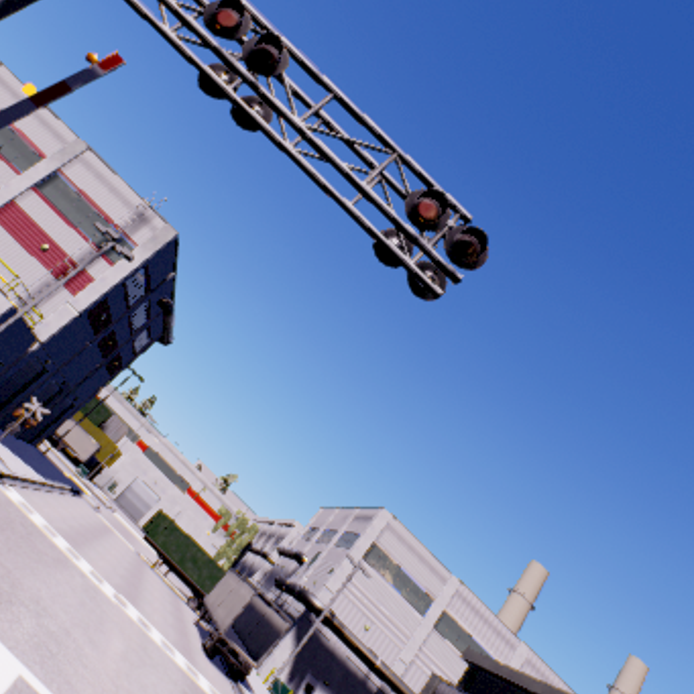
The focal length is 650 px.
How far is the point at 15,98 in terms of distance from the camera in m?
41.2

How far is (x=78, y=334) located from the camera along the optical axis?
143ft

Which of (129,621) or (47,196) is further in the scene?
(47,196)

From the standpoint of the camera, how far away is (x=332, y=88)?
32.1ft

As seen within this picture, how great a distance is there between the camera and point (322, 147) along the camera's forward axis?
9522mm

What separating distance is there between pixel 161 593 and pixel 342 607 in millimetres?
14767

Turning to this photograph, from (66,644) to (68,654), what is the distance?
0.65 metres

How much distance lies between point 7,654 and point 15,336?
2486 centimetres

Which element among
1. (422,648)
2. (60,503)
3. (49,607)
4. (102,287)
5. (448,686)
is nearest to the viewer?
(49,607)

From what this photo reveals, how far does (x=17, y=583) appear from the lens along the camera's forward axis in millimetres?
18591

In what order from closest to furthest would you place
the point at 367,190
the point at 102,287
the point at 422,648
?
the point at 367,190, the point at 102,287, the point at 422,648

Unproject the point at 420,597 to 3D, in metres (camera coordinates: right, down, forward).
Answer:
(6.36, 19.79, 57.84)

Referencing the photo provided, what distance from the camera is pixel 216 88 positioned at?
33.5ft

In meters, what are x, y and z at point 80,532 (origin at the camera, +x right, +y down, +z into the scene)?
(-14.33, 9.48, 39.15)

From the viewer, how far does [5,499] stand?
90.5 ft

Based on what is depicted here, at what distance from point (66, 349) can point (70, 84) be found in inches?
1429

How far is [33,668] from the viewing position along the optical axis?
46.7ft

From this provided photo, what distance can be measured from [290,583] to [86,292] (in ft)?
107

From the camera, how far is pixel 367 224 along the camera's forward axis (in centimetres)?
1031

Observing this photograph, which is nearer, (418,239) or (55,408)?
(418,239)

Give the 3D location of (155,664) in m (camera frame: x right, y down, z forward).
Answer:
(-6.38, 10.42, 25.14)

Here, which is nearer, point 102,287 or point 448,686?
point 448,686

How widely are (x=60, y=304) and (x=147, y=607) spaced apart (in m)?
17.2
